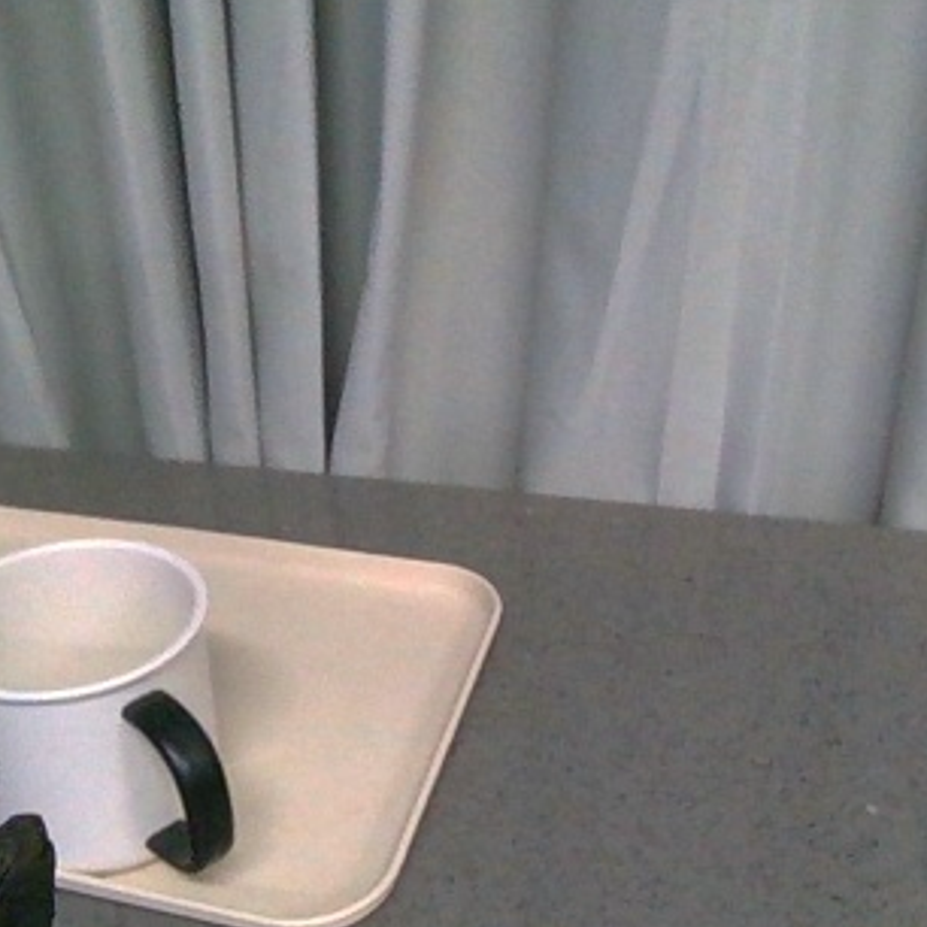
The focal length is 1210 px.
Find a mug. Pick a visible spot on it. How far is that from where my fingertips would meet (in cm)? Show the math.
Where the fingertips would meet: pixel (550, 858), depth: about 10.0 cm
Mug: pixel (68, 649), depth: about 45.4 cm
Forward = object depth - fingertip depth = 45.4 - 10.0 = 35.4 cm
Right of the fingertips: about -15.4 cm
Down from the fingertips: about 0.1 cm
Total distance = sqrt(forward^2 + right^2 + down^2) = sqrt(35.4^2 + (-15.4)^2 + 0.1^2) = 38.6 cm
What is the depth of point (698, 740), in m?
0.477
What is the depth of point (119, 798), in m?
0.404
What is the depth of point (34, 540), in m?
0.625
